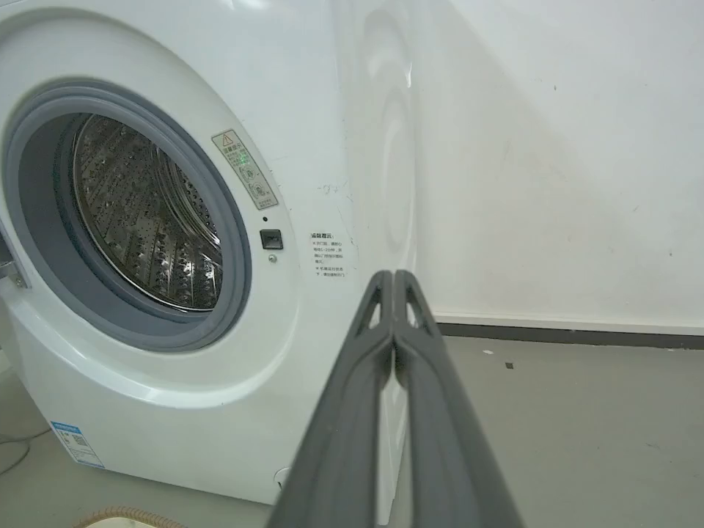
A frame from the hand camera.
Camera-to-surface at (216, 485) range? About 601 mm from the camera.
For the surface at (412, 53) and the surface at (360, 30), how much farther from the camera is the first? The surface at (412, 53) is 370 mm farther back.
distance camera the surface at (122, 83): 359 mm, roughly.
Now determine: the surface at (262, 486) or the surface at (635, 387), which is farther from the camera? The farther one is the surface at (635, 387).
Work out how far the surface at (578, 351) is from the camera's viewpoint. It's roughly 826 mm from the lens.
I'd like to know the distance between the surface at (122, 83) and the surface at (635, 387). They're about 994 mm apart.
